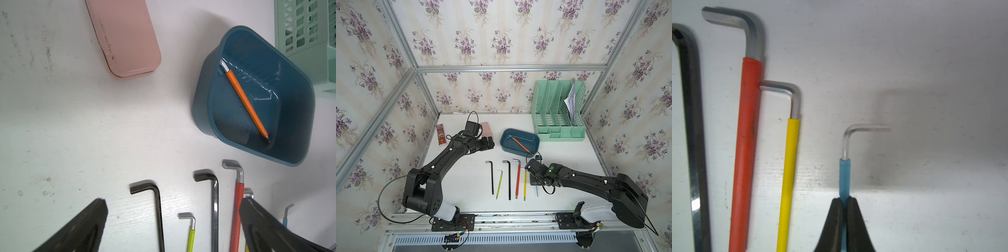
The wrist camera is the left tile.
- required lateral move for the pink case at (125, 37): left
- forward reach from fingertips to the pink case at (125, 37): 14 cm
